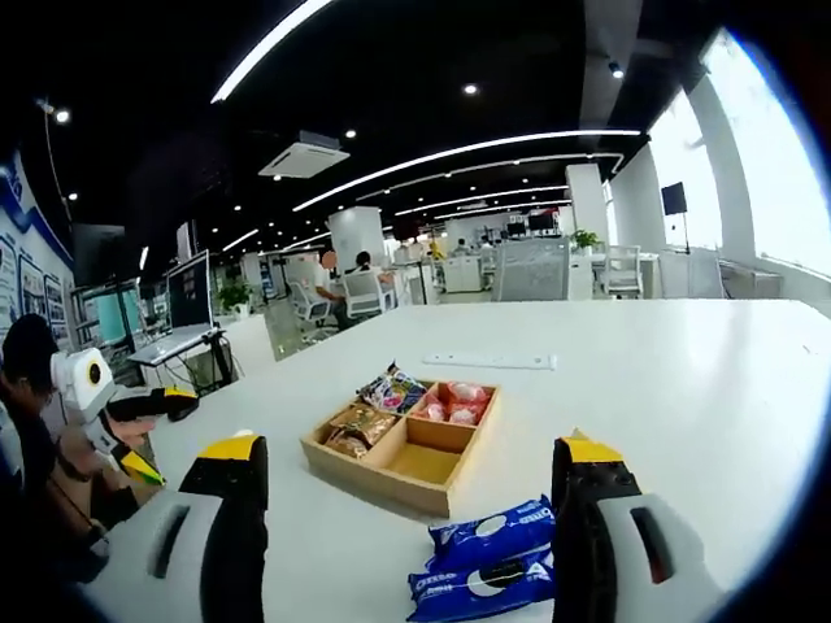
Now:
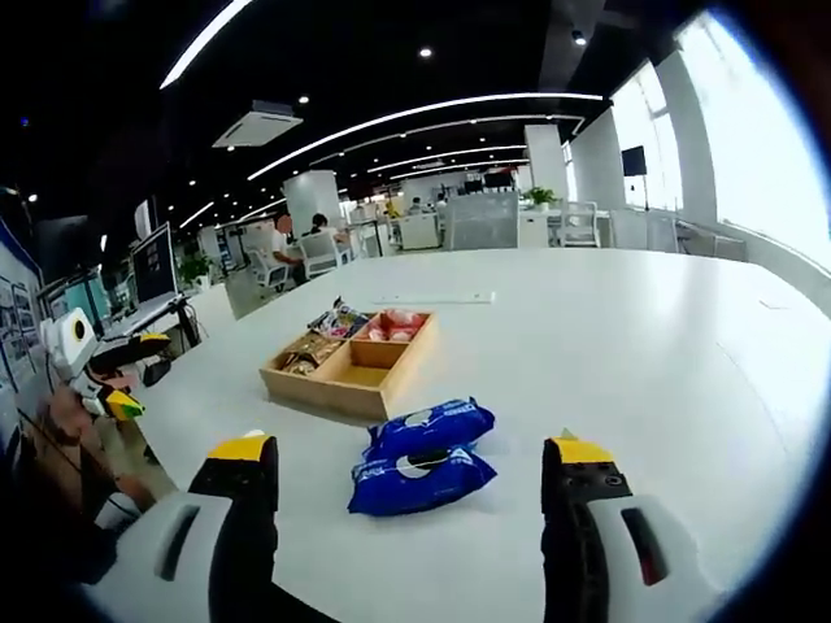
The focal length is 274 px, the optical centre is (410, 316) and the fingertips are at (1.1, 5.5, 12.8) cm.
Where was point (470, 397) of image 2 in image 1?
[542, 495]
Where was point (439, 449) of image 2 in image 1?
[513, 563]
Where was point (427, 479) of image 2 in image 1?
[499, 596]
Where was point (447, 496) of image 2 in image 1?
[513, 606]
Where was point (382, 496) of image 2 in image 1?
[446, 611]
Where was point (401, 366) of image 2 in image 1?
[468, 458]
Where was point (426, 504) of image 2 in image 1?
[491, 614]
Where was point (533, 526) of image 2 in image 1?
out of view
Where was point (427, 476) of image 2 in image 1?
[500, 594]
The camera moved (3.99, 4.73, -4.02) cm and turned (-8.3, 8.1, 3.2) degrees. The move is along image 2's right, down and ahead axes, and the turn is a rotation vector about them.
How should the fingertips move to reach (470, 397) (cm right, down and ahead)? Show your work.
Match in image 1: (542, 495)
Lens distortion: too large to triangulate
Depth by eye ≈ 27.3 cm
Right of the camera ≈ 6.3 cm
Down from the camera ≈ 8.5 cm
Offset = (right, down, depth) − fingertips = (6.3, 8.5, 27.3) − (1.1, 5.5, 12.8) = (5.2, 3.0, 14.5) cm
Between the fingers? no
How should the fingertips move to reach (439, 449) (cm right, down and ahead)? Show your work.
Match in image 1: (513, 563)
Lens distortion: too large to triangulate
Depth by eye ≈ 19.8 cm
Right of the camera ≈ 2.3 cm
Down from the camera ≈ 10.5 cm
Offset = (right, down, depth) − fingertips = (2.3, 10.5, 19.8) − (1.1, 5.5, 12.8) = (1.2, 5.0, 7.0) cm
Between the fingers? no
